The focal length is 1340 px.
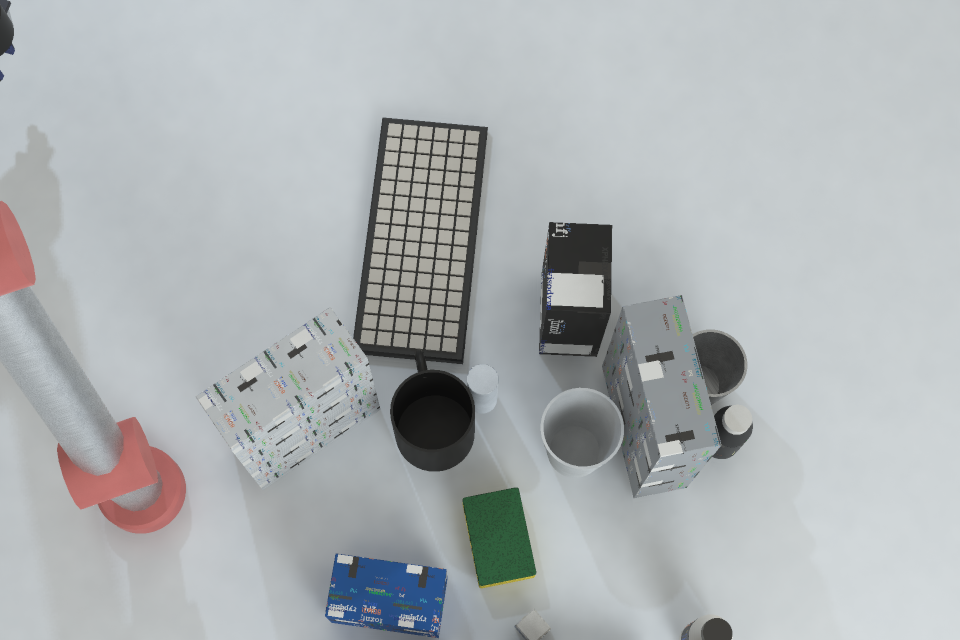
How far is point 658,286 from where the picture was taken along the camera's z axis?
1.591m

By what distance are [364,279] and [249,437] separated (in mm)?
322

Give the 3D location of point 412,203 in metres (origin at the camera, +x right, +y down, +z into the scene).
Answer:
(-0.081, -0.139, 1.603)

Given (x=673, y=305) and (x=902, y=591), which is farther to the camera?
(x=902, y=591)

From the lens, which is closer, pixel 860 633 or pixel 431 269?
pixel 860 633

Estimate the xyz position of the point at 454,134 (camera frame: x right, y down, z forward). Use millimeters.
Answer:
(-31, -226, 1631)

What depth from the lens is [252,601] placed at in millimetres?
1474

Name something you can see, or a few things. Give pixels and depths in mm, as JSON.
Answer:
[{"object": "bottle", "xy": [732, 429], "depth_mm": 1430}, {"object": "box", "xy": [293, 398], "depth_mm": 1326}]

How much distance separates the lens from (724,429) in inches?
56.93

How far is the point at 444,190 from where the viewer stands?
160.9 cm

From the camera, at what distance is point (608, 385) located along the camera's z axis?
153.7cm

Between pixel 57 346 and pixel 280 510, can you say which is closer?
pixel 57 346

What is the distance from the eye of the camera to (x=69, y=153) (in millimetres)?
1638

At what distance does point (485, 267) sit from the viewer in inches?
62.86

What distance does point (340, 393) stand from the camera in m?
1.385

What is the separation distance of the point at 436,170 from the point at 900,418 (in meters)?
0.617

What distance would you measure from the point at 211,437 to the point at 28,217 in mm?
359

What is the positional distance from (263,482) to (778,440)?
586 millimetres
